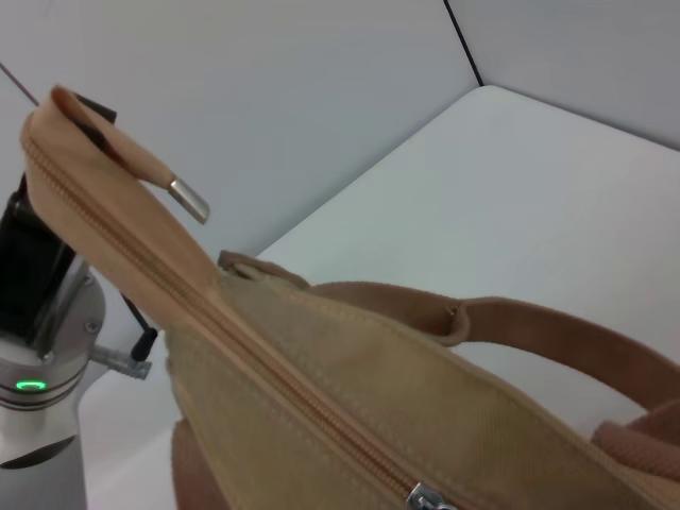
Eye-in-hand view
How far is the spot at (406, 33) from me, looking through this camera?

69.9 cm

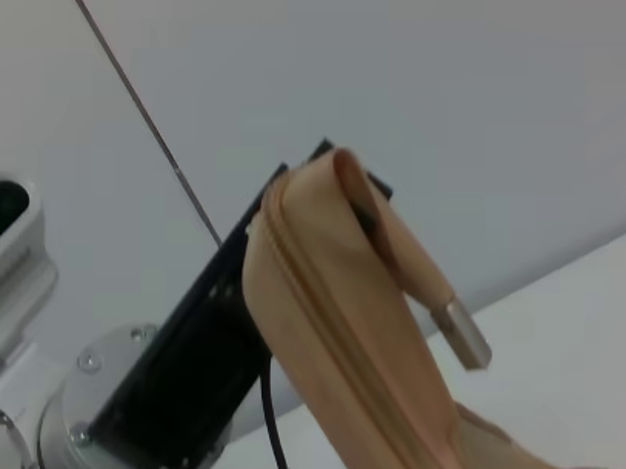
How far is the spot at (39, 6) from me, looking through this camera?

59.8 cm

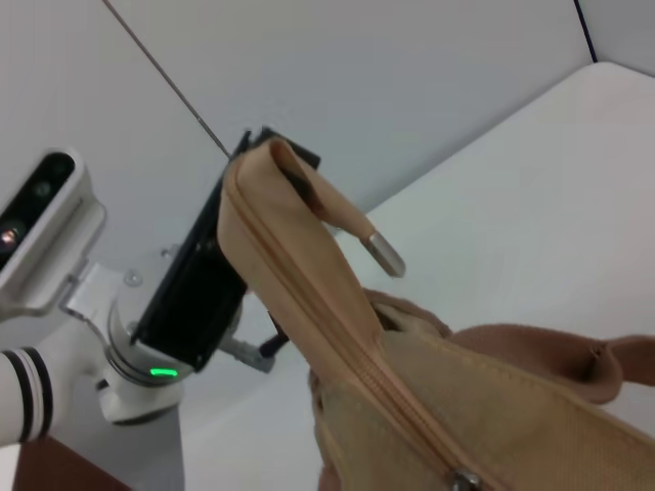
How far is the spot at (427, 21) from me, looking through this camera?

62.9 cm

